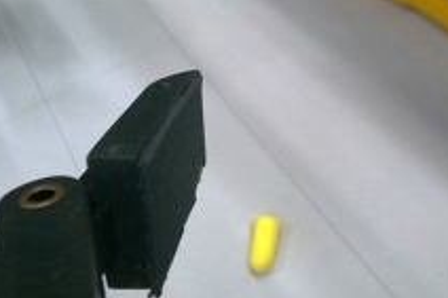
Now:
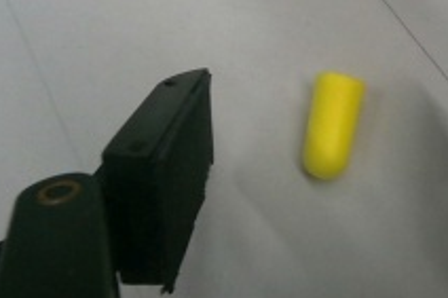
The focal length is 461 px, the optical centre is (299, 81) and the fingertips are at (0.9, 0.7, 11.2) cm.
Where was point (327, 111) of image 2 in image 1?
[262, 235]
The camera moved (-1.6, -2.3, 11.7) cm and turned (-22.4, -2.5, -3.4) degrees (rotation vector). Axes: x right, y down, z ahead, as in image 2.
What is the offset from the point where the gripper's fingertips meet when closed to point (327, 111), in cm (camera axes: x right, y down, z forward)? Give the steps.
Same point in image 1: (262, 235)
Lens distortion: small
Corrected for the turn = (262, 235) rotated by (22.4, 2.5, 3.4) degrees = (280, 48)
Shift in y = 48 - 111 = -63 px
Pixels from centre = 48 - 81 = -33 px
Depth = (focal length * move down - pixels from centre * move ahead) / shift = (461 * (-2.3) - (-33) * 11.7) / (-63) = (-1060.3 - (-386.1)) / (-63) = -674.2 / (-63) = 10.7 cm
Right of the camera = (x - centre x) * depth / focal length = (327 - 299) * 10.7 / 461 = 0.6 cm
Down from the camera = (y - centre y) * depth / focal length = (111 - 81) * 10.7 / 461 = 0.7 cm
From the fingertips = (right, down, depth) - fingertips = (0.6, 0.7, 10.7) - (0.9, 0.7, 11.2) = (-0.3, 0.0, -0.5) cm
Would the fingertips close on that exact spot? yes
